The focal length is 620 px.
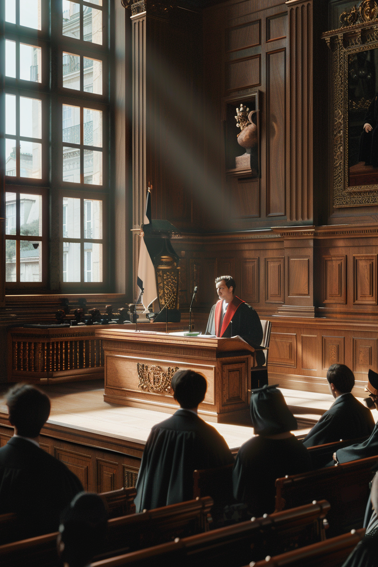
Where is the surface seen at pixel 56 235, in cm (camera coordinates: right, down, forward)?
(-183, -66, 861)

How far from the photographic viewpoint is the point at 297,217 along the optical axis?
7.90m

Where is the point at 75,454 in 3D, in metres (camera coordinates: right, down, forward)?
(-0.93, 1.41, 5.17)

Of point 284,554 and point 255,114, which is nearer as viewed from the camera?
point 284,554

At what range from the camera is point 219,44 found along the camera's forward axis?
29.7 feet

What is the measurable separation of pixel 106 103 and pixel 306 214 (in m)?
3.54

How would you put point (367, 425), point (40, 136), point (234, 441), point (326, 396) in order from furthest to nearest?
point (40, 136)
point (326, 396)
point (234, 441)
point (367, 425)

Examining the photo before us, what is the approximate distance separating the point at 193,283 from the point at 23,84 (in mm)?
3619

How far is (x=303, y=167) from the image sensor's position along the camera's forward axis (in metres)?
7.83

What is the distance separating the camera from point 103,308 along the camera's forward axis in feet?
28.9

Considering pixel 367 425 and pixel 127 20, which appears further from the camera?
pixel 127 20

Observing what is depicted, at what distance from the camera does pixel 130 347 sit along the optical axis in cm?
630

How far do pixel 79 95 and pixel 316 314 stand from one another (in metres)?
4.54

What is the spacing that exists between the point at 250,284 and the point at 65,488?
638cm

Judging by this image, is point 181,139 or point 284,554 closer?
point 284,554

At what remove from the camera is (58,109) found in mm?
8629

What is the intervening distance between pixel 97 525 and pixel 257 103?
7.80m

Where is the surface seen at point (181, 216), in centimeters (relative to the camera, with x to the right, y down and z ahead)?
(-11, -99, 916)

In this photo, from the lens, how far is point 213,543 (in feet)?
6.79

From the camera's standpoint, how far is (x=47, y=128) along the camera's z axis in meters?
8.55

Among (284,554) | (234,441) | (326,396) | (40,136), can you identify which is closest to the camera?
(284,554)

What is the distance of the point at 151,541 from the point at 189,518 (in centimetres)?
21

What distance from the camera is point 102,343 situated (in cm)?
821
